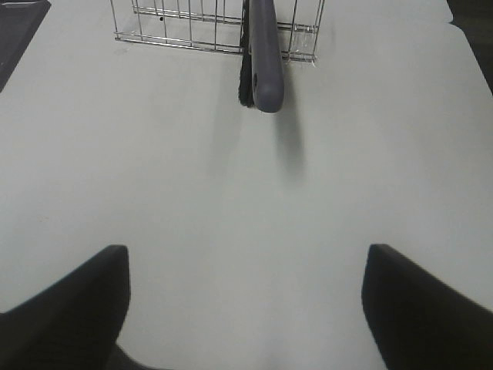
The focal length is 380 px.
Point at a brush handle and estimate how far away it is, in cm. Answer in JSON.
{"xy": [267, 79], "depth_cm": 31.6}
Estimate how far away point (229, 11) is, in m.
0.64
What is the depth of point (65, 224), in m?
0.38
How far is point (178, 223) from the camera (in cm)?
38.4
